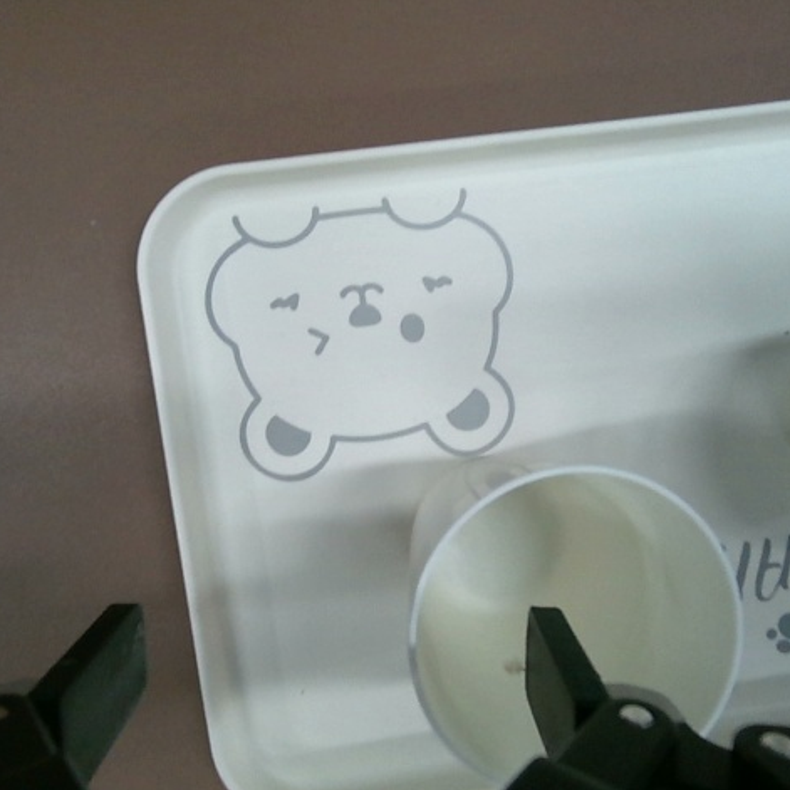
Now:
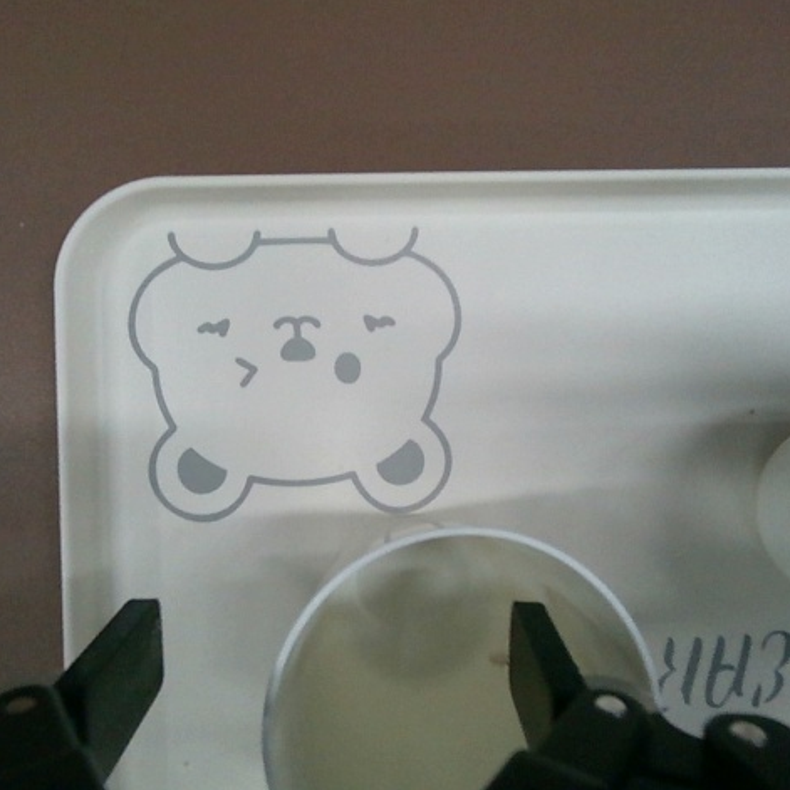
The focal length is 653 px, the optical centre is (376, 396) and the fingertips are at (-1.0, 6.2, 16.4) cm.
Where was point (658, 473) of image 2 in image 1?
[703, 397]
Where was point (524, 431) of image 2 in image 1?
[578, 370]
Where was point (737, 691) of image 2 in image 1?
[783, 585]
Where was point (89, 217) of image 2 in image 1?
[162, 210]
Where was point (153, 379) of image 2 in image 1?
[234, 356]
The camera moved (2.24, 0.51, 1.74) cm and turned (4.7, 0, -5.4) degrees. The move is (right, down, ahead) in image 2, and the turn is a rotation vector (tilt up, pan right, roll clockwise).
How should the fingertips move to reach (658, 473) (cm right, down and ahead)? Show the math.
Same point in image 1: (703, 397)
Lens distortion: small
With the camera's turn undone = (703, 397) rotated by (-4.7, 0, 5.4) degrees = (701, 482)
Disparity in x = 701 − 658 = 43 px
Pixels from centre = 701 − 376 = 325 px
Depth = (focal length × move right − pixels from centre × move ahead) ÷ disparity = (653 × 2.24 − 325 × 1.74) ÷ 43 = (1462.72 − 565.5) ÷ 43 = 897.22 ÷ 43 = 20.9 cm
Right of the camera = (x − centre x) × depth ÷ focal length = (658 − 376) × 20.9 ÷ 653 = 9.0 cm
Down from the camera = (y − centre y) × depth ÷ focal length = (473 − 396) × 20.9 ÷ 653 = 2.5 cm
Offset = (right, down, depth) − fingertips = (9.0, 2.5, 20.9) − (-1.0, 6.2, 16.4) = (10.0, -3.7, 4.5) cm
Between the fingers? no
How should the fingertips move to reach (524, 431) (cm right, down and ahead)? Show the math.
Same point in image 1: (578, 370)
Lens distortion: small
With the camera's turn undone = (578, 370) rotated by (-4.7, 0, 5.4) degrees = (577, 443)
Disparity in x = 577 − 524 = 53 px
Pixels from centre = 577 − 376 = 201 px
Depth = (focal length × move right − pixels from centre × move ahead) ÷ disparity = (653 × 2.24 − 201 × 1.74) ÷ 53 = (1462.72 − 349.74) ÷ 53 = 1112.98 ÷ 53 = 21.0 cm
Right of the camera = (x − centre x) × depth ÷ focal length = (524 − 376) × 21.0 ÷ 653 = 4.8 cm
Down from the camera = (y − centre y) × depth ÷ focal length = (431 − 396) × 21.0 ÷ 653 = 1.1 cm
Offset = (right, down, depth) − fingertips = (4.8, 1.1, 21.0) − (-1.0, 6.2, 16.4) = (5.8, -5.1, 4.6) cm
Between the fingers? no
